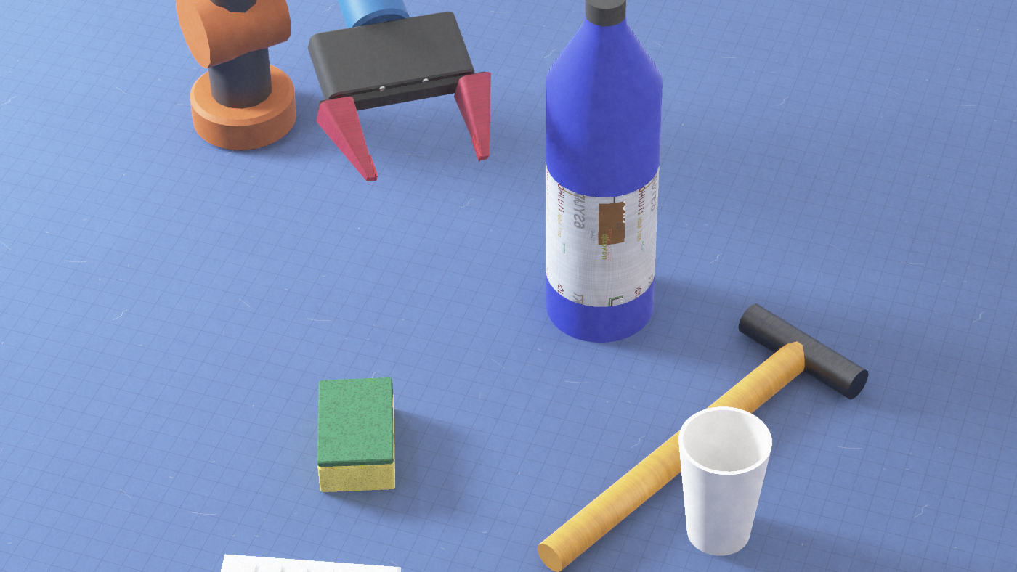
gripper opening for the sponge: 0.06 meters.
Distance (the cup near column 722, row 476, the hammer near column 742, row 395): 0.17 meters.
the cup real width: 0.06 meters.
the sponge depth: 1.78 meters.
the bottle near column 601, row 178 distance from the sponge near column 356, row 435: 0.27 meters.
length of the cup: 0.11 meters.
